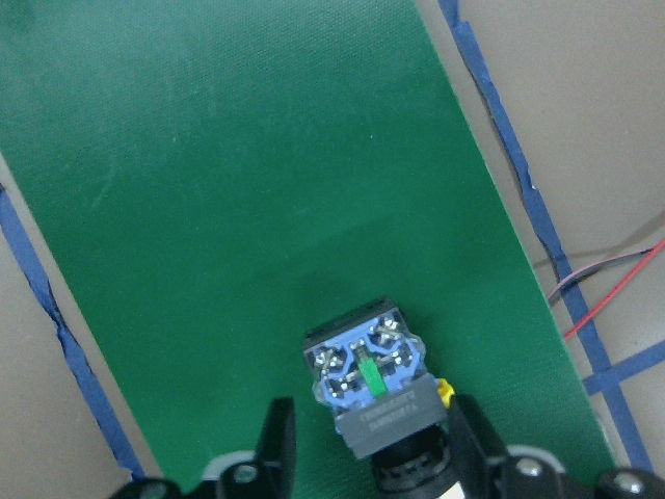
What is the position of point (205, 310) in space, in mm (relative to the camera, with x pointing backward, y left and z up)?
(-170, 45, -21)

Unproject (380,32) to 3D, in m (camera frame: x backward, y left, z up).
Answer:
(-0.166, -0.016, 0.075)

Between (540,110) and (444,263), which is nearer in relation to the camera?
(444,263)

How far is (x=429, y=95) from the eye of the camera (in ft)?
0.550

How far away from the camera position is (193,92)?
166 mm

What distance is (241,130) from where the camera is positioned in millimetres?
168

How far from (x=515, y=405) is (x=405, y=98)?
11.6cm

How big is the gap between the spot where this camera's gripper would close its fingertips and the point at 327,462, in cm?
2.7

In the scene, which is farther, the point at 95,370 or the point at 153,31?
the point at 95,370

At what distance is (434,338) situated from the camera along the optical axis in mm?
172

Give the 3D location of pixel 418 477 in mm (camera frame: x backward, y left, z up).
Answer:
(-144, -25, -68)

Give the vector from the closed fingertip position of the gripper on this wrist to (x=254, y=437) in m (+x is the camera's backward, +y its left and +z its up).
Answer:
(-0.012, 0.040, -0.009)

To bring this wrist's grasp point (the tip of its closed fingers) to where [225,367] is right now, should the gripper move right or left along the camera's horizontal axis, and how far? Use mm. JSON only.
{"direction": "left", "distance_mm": 50}

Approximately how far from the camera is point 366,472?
0.575 feet

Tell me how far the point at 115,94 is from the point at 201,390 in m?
0.107

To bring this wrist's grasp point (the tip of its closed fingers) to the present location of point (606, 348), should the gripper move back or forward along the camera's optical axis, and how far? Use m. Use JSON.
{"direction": "forward", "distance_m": 0.087}

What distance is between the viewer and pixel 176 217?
0.168 meters

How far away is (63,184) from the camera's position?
0.165 m

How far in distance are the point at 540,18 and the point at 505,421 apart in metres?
0.192

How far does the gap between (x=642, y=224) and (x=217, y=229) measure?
0.211 m

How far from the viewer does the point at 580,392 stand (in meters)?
0.173

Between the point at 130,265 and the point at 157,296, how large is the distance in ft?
0.046

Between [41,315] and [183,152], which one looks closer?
[183,152]

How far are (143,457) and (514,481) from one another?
0.663 ft

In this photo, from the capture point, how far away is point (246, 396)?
6.75 inches
